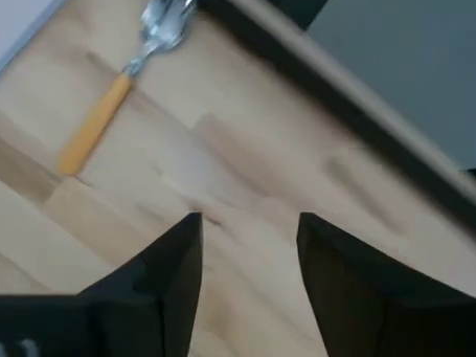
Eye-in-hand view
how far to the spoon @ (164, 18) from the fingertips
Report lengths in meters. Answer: 0.245 m
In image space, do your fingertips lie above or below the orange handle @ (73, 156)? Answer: below
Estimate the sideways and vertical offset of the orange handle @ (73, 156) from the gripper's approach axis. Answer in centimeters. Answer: 13.1 cm to the left and 3.3 cm down
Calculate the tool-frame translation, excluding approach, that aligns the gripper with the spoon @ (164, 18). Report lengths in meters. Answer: 0.057 m to the left and 0.076 m up
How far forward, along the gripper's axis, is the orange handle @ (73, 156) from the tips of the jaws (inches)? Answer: 6.8 in
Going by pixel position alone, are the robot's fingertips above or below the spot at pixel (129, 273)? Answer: above
